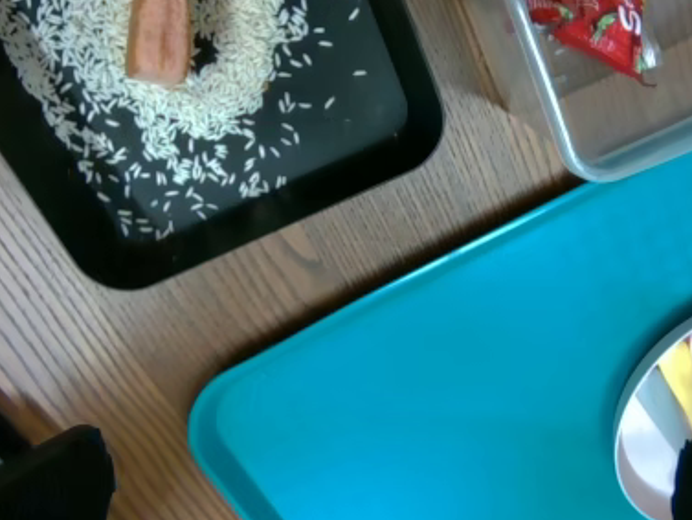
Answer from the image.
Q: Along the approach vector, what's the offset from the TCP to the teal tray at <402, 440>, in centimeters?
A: Approx. 22.0 centimeters.
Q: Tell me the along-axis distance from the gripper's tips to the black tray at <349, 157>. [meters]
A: Approx. 0.233 meters.
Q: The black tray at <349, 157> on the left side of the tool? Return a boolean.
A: True
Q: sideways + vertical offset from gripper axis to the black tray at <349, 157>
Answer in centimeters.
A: 2.4 centimeters left and 2.3 centimeters down.
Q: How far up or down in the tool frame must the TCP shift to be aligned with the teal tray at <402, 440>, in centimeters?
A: 20.8 centimeters down.
